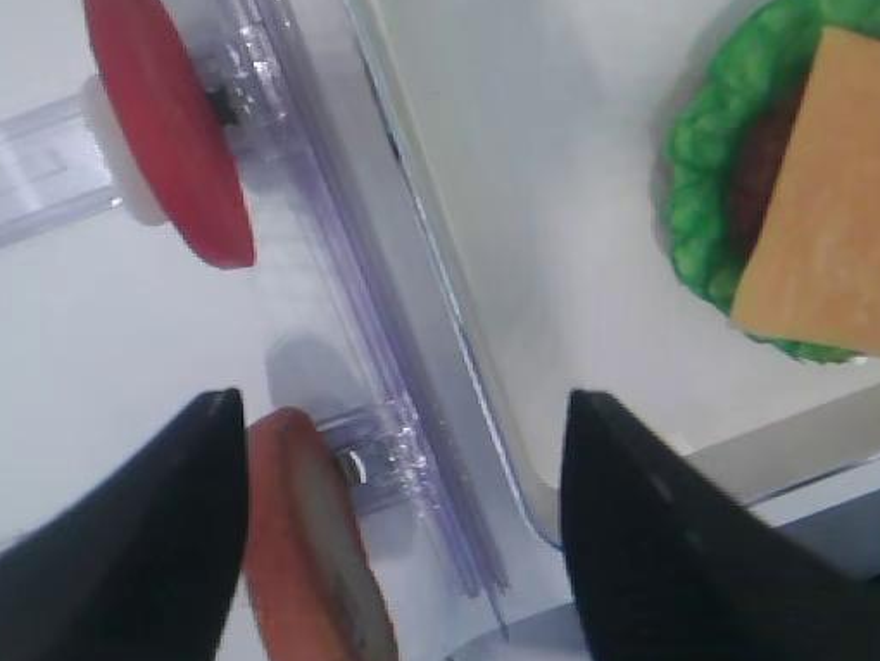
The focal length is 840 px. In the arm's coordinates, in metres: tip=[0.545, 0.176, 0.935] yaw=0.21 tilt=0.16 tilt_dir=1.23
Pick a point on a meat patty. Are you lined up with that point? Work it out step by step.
Meat patty: pixel (765, 144)
Going straight down, the gripper lands at: (359, 207)
Error right in the picture ≈ 0.116 m
Error up in the picture ≈ 0.021 m
Picture right, in the arm's axes = (cos(yaw), sin(yaw)) = (cos(0.21), sin(0.21)) = (0.978, 0.208)
Picture up, in the arm's axes = (-sin(yaw), cos(yaw)) = (-0.208, 0.978)
Move = error right × picture right + error up × picture up = 0.116 × (0.978, 0.208) + 0.021 × (-0.208, 0.978) = (0.109, 0.045) m
New position = tip + move = (0.545, 0.176) + (0.109, 0.045) = (0.654, 0.221) m
Distance to move = √(0.109² + 0.045²) = 0.118 m
Lined up (within 0.02 m)? 0.118 ≥ 0.02, so no
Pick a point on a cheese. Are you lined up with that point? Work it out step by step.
Cheese: pixel (849, 270)
Going straight down, the gripper lands at: (359, 207)
Error right in the picture ≈ 0.134 m
Error up in the picture ≈ -0.011 m
Picture right, in the arm's axes = (cos(yaw), sin(yaw)) = (cos(0.21), sin(0.21)) = (0.978, 0.208)
Picture up, in the arm's axes = (-sin(yaw), cos(yaw)) = (-0.208, 0.978)
Move = error right × picture right + error up × picture up = 0.134 × (0.978, 0.208) + (-0.011) × (-0.208, 0.978) = (0.133, 0.017) m
New position = tip + move = (0.545, 0.176) + (0.133, 0.017) = (0.678, 0.193) m
Distance to move = √(0.133² + 0.017²) = 0.134 m
Lined up (within 0.02 m)? 0.134 ≥ 0.02, so no
